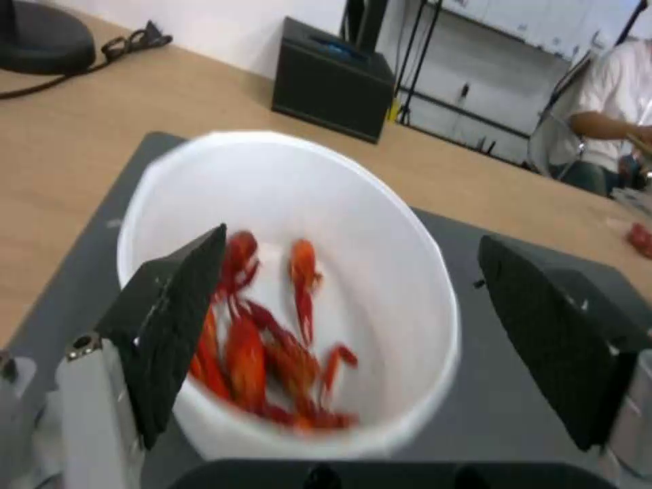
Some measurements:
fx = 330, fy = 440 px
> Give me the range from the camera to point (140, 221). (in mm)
215
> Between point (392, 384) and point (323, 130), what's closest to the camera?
point (392, 384)
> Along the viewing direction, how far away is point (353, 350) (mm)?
301
